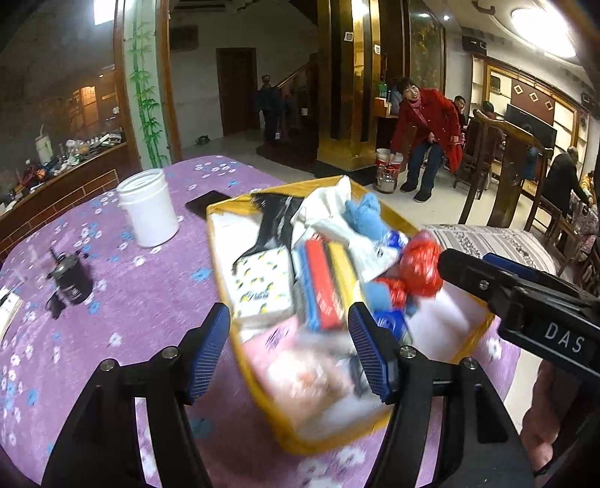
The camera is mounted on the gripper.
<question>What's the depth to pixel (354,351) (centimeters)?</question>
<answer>16.0 cm.</answer>
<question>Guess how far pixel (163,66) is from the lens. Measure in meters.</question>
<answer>Depth: 0.813 m.</answer>
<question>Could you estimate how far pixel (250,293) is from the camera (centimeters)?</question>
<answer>Approximately 20.3 cm.</answer>
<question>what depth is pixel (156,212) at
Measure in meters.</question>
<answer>I'd say 0.307 m.</answer>
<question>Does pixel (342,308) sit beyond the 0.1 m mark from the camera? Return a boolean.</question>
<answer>True</answer>
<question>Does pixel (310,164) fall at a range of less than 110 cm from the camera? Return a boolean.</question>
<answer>False</answer>
